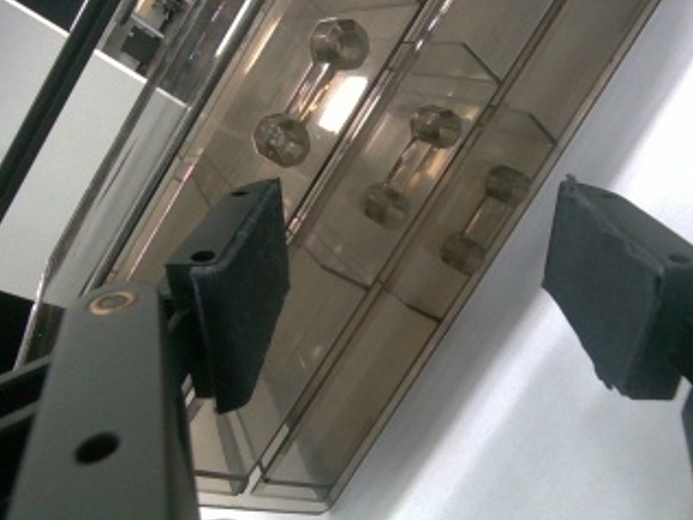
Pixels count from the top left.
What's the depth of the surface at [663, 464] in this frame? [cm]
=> 9.9 centimeters
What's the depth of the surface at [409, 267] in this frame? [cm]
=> 14.5 centimeters
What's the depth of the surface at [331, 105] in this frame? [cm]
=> 11.5 centimeters
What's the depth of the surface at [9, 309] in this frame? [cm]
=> 91.8 centimeters
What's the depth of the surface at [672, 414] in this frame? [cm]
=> 10.2 centimeters
